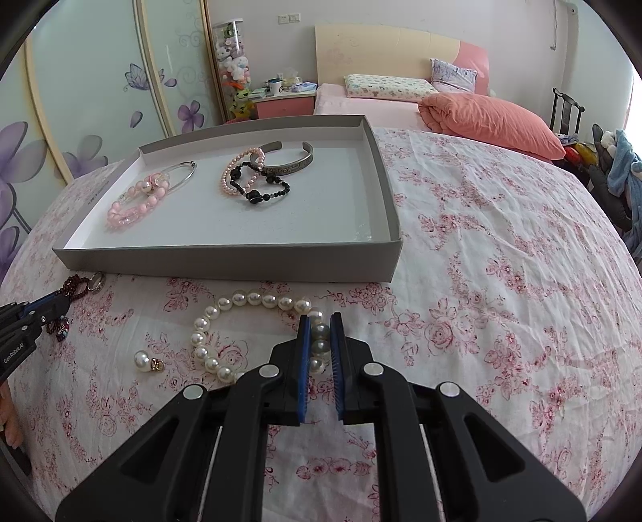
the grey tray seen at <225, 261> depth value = 13.1 centimetres.
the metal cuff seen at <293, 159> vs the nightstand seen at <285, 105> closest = The metal cuff.
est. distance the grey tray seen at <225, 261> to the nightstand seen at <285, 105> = 184.7 centimetres.
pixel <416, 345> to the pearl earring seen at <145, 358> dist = 15.2 centimetres.
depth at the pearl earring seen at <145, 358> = 10.8 centimetres.
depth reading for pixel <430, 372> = 10.8 centimetres.
